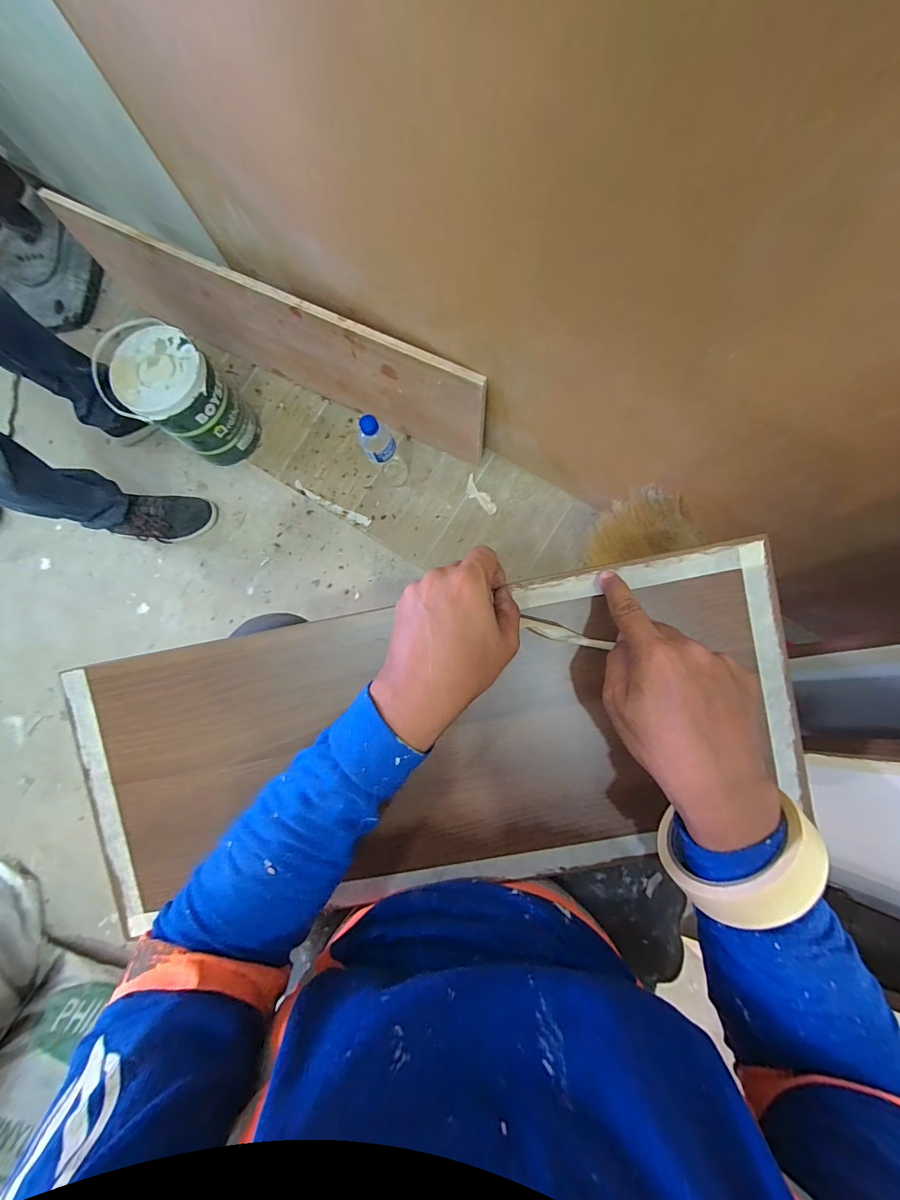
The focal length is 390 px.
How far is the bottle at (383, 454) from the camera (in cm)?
79.1
